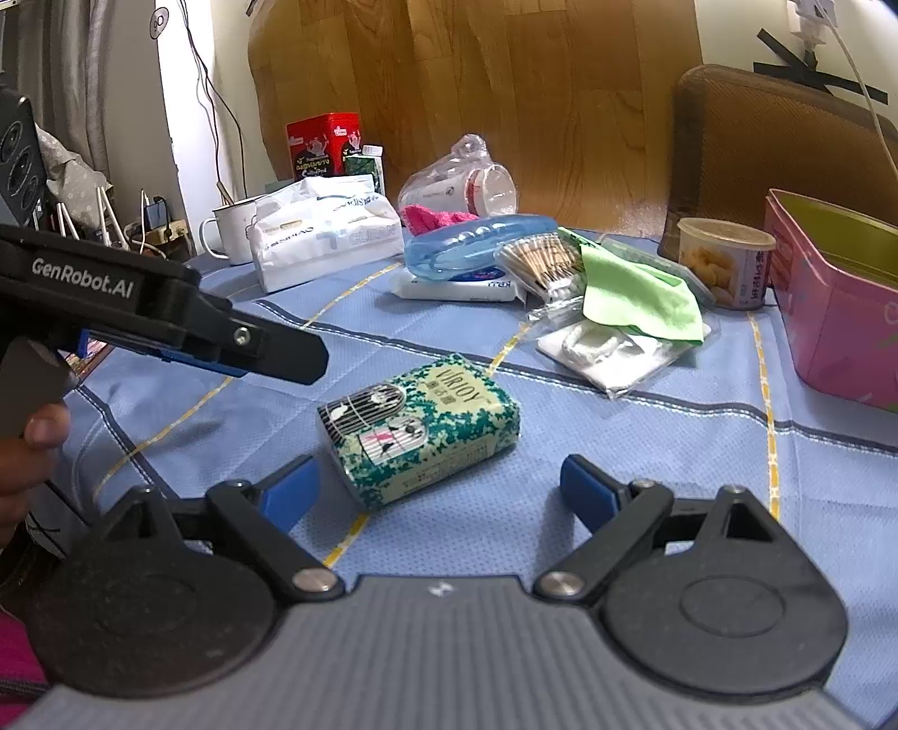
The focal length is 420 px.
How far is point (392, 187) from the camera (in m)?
0.649
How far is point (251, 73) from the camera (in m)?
0.616
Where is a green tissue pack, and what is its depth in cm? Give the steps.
Position in the image: (407, 432)
Endpoints: (337, 462), (500, 387)
Size in the image = sqrt((500 - 337)**2 + (462 - 387)**2) = 179 px
Real size ~ 7.4 cm
Depth = focal length * real size / size in the image = 420 * 7.4 / 179 = 17.4 cm
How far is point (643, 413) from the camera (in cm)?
18.3
